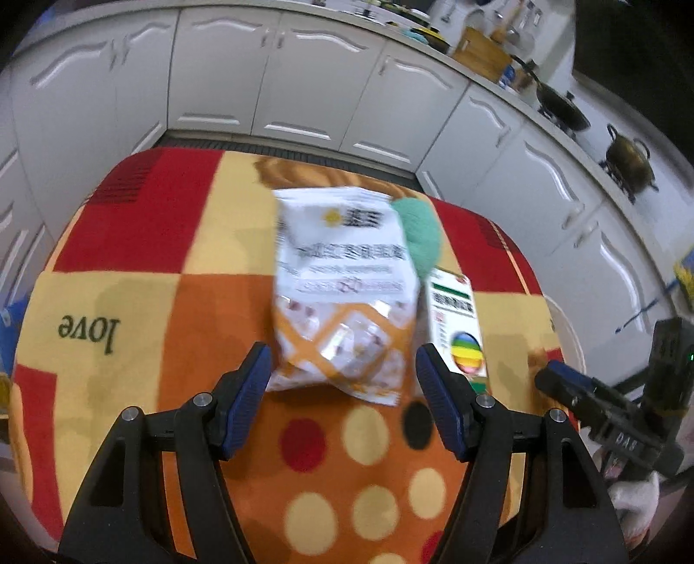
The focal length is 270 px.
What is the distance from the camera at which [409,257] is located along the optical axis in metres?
0.16

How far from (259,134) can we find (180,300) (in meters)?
1.26

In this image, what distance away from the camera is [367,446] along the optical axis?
0.14m

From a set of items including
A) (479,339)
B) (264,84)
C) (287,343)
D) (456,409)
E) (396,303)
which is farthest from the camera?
(264,84)

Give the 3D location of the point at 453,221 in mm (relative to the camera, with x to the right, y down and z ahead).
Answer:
(146, -83, 325)

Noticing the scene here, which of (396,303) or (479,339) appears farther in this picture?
(479,339)

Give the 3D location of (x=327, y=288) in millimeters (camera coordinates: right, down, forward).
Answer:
(-9, 3, 150)

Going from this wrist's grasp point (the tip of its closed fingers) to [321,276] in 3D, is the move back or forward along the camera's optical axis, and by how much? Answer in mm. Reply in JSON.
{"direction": "forward", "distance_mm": 21}

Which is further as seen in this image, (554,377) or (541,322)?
(541,322)

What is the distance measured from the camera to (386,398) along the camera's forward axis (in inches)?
6.39

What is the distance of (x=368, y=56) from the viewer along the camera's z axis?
839 mm

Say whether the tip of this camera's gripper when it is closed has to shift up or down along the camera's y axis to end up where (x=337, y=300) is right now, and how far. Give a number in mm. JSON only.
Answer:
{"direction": "up", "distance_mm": 25}

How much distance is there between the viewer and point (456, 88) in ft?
3.16

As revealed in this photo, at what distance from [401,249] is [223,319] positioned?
12.2 centimetres

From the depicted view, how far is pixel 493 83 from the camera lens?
771 mm

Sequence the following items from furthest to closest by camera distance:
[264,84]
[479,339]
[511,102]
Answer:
[264,84] → [511,102] → [479,339]

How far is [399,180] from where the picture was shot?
54.55 inches

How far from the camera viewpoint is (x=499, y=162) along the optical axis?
2.729 ft

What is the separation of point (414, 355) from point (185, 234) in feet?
0.65

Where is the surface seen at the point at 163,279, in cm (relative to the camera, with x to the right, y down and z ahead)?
(-12.6, -0.3, 15.6)

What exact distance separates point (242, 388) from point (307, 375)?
5.0 centimetres

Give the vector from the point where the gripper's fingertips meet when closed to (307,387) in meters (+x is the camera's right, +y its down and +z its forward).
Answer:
(-0.022, 0.028, 0.023)

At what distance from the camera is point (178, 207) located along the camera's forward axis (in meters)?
0.19

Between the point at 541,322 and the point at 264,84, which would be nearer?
the point at 541,322

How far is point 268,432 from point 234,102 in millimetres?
1317

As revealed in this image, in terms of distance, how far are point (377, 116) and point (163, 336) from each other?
1.32 meters

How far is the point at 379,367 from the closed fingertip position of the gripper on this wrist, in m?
0.03
